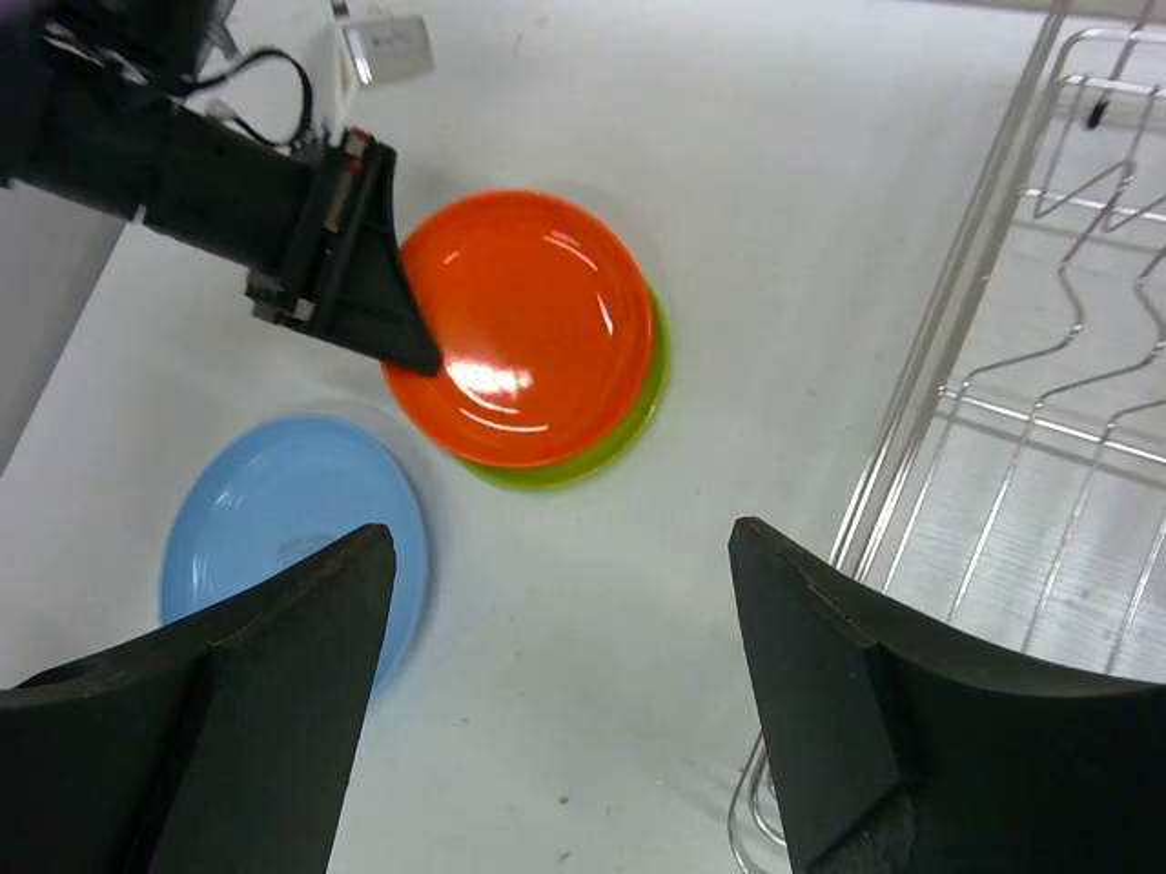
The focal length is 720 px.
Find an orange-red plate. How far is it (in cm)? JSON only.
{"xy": [532, 295], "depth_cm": 40.2}
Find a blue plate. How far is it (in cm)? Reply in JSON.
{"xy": [301, 481], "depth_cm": 47.1}
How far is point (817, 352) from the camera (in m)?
0.384
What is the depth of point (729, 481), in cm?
38.4
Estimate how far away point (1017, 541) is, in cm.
33.3
